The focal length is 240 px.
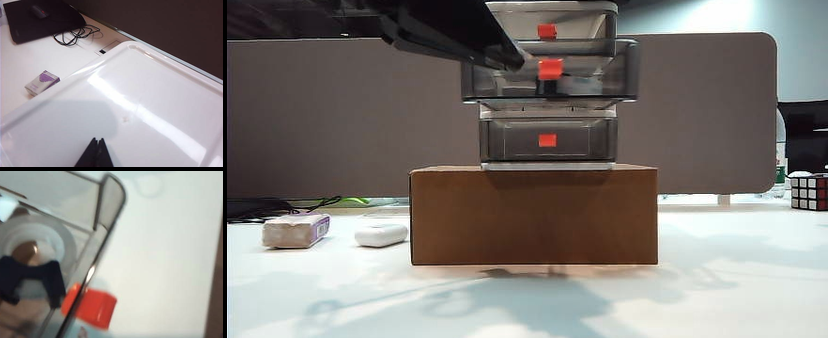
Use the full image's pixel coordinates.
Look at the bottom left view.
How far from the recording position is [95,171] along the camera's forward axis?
40.6cm

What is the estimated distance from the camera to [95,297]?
0.392 feet

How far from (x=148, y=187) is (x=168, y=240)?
10.4cm

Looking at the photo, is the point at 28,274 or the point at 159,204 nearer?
the point at 28,274

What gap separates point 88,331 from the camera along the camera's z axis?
0.270 m

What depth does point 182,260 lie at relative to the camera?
33.6cm

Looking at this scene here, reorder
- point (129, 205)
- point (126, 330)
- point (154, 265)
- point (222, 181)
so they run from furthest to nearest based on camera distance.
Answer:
point (222, 181)
point (129, 205)
point (154, 265)
point (126, 330)

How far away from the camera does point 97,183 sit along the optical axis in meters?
0.137

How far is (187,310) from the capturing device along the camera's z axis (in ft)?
0.981

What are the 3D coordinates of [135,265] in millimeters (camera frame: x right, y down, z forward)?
(31, 14, 322)

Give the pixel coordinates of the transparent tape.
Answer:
(29, 251)

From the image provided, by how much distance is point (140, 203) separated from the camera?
0.382 meters

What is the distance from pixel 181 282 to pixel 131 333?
3.75 inches

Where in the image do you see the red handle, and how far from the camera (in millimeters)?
(91, 307), 118 millimeters

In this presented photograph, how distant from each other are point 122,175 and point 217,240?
0.593 ft

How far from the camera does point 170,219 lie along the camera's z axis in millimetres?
373

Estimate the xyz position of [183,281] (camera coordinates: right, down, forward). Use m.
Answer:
(0.092, 0.035, 0.319)

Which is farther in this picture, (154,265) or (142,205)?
(142,205)

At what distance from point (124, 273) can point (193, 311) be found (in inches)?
3.68
